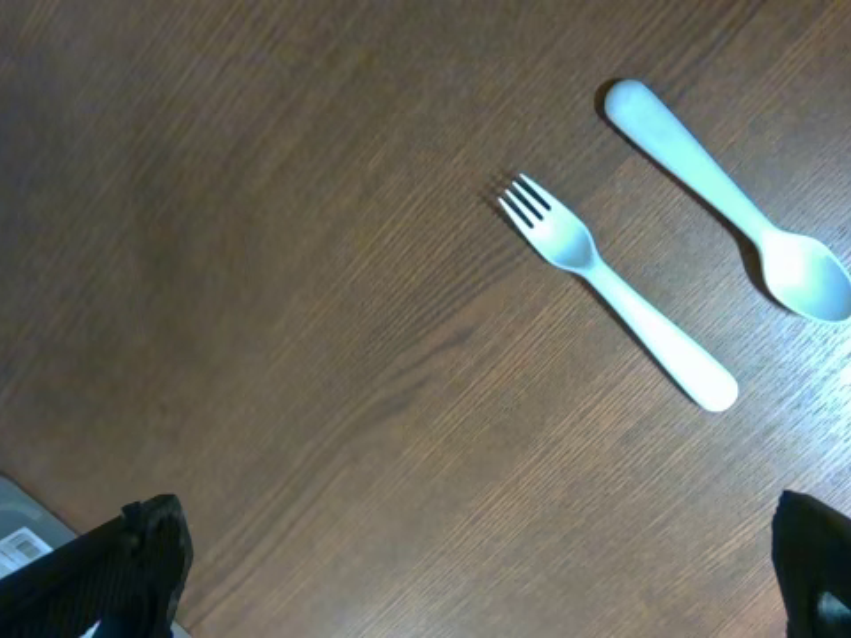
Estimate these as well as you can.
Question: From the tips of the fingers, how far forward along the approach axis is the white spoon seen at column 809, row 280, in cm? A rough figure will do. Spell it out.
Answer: nineteen centimetres

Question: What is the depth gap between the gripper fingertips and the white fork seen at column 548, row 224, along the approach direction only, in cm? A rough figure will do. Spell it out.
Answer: twenty-one centimetres

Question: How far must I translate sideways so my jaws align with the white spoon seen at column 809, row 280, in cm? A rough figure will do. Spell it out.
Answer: seventeen centimetres right

